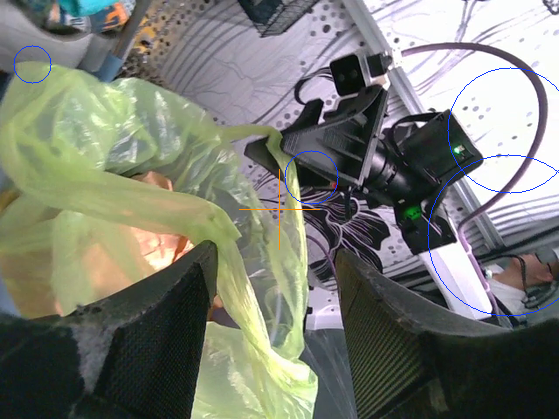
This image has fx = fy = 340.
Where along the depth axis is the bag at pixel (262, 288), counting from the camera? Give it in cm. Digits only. 32.2
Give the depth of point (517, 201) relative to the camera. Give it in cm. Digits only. 72.5
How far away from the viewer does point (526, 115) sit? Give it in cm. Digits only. 64.8
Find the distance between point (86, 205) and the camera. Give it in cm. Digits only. 18.1
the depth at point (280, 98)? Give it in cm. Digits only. 78.3
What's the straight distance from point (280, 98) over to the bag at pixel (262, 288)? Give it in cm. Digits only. 57.4
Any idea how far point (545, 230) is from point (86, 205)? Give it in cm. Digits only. 88.3
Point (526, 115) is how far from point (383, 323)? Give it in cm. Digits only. 75.7
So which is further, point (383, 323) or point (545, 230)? point (545, 230)
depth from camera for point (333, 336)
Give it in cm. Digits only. 91.0
